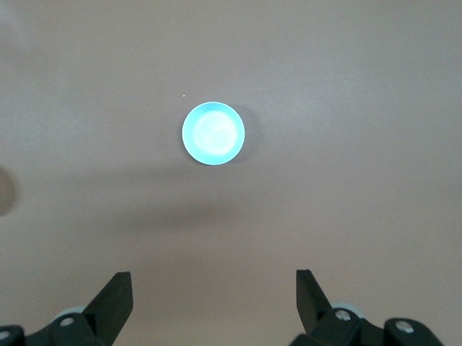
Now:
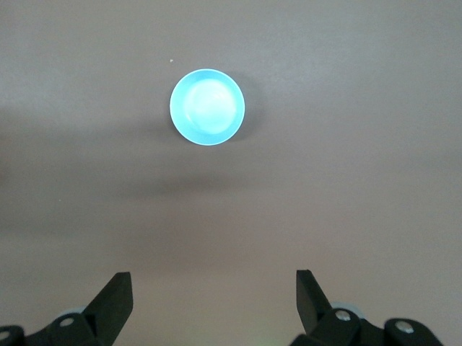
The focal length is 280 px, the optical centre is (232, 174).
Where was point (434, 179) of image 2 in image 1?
[413, 196]
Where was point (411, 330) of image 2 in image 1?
on the gripper
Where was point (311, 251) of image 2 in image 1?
[306, 264]
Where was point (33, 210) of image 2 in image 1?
[55, 224]
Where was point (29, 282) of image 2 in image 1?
[43, 293]
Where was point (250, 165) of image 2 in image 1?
[250, 184]
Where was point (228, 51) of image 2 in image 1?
[231, 88]
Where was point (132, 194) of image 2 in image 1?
[145, 209]
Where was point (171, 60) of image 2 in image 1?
[183, 96]
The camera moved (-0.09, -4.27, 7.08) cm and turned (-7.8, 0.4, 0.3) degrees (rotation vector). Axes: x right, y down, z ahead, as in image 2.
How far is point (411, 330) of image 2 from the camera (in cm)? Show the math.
Match in image 1: it moves with the camera, so can't triangulate
Depth by eye ≈ 9.2 cm
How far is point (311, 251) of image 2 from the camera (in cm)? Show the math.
Match in image 1: (306, 264)
Lens distortion: small
Corrected for the turn = (306, 264) rotated by (7.8, -0.4, -0.3) degrees = (302, 223)
Disparity in y = 223 - 251 = -28 px
Pixels from centre = 223 - 174 = 49 px
Depth = (focal length * move down - pixels from centre * move ahead) / disparity = (280 * (-4.27) - 49 * 7.08) / (-28) = (-1195.6 - 346.92) / (-28) = -1542.52 / (-28) = 55.1 cm
